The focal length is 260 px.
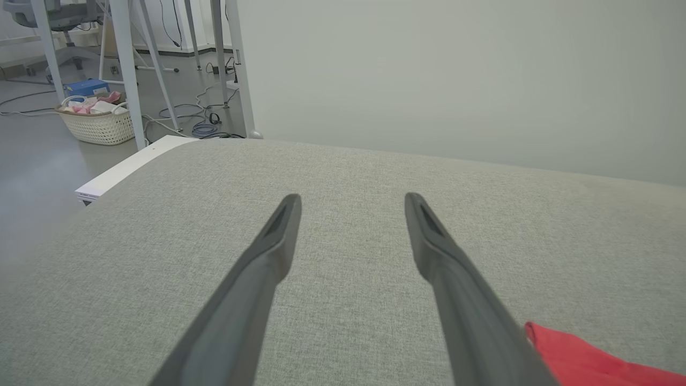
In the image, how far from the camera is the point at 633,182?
42.7 centimetres

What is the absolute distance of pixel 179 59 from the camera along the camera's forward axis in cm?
251.6

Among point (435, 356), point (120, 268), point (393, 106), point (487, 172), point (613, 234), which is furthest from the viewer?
point (393, 106)

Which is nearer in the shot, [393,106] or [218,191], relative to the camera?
[218,191]

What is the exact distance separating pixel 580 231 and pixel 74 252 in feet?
1.761

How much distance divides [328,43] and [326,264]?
0.503m

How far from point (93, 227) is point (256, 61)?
49.8 centimetres

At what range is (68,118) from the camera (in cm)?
106.9

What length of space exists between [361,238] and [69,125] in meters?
1.525

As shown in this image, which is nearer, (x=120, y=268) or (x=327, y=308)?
(x=327, y=308)

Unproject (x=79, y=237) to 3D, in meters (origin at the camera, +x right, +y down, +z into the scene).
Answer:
(-0.276, 0.057, 0.260)

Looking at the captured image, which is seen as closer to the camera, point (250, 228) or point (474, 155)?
point (250, 228)

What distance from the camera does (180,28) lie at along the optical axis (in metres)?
2.401

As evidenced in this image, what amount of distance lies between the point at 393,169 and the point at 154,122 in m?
1.487

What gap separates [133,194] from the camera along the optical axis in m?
0.323

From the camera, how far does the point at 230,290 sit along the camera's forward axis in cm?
6.4

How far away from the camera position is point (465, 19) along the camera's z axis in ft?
1.612

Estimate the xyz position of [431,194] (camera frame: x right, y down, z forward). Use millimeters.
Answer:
(113, 15, 332)

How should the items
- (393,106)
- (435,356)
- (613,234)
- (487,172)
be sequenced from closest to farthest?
(435,356) → (613,234) → (487,172) → (393,106)

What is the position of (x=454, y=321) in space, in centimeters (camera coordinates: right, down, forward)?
(2.7, 3.4, 6.2)

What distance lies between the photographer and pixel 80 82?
1222 millimetres

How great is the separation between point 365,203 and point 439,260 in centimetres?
23.7

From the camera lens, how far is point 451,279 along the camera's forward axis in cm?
6.9
